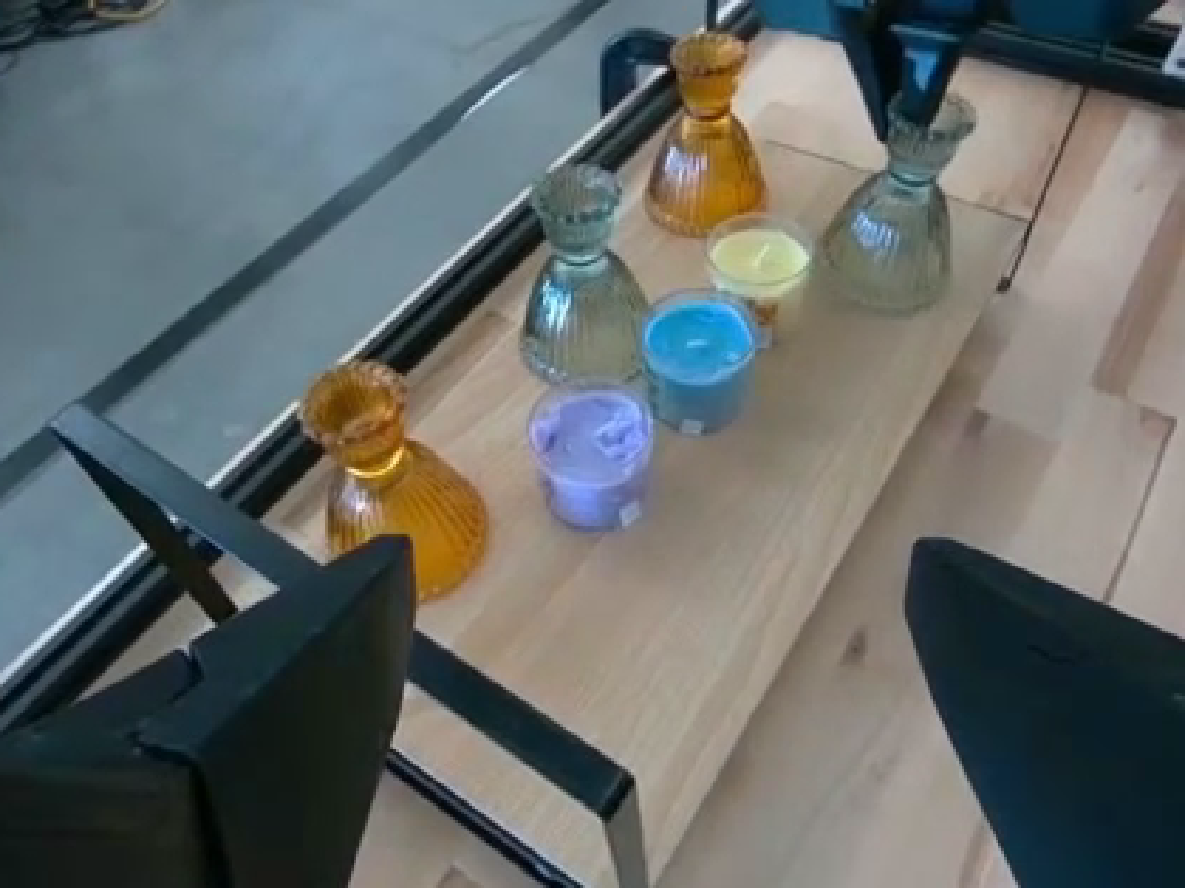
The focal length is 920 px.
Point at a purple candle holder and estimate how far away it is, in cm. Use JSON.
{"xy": [589, 419], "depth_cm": 38.1}
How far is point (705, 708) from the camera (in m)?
0.34
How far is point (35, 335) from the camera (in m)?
1.83
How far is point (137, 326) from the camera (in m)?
1.82
